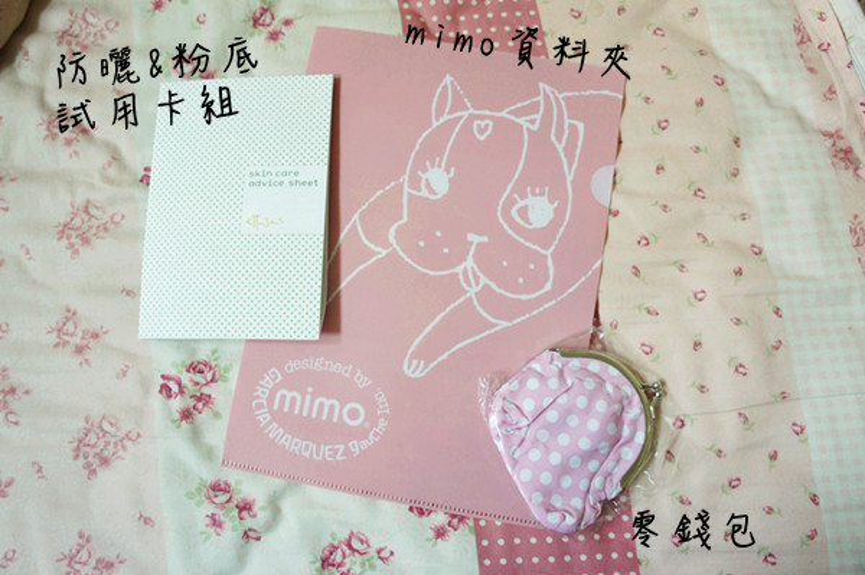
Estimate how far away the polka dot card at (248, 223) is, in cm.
44.0
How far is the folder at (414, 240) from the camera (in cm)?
43.2
